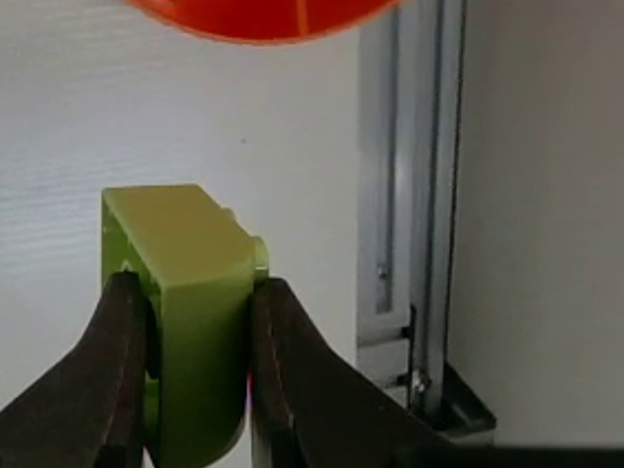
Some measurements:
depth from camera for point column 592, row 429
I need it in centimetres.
39.3

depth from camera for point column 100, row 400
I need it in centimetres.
8.8

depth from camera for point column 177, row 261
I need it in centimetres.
12.9

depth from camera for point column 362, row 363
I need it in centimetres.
46.3

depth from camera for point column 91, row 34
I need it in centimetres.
32.5

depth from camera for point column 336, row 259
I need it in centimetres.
41.1

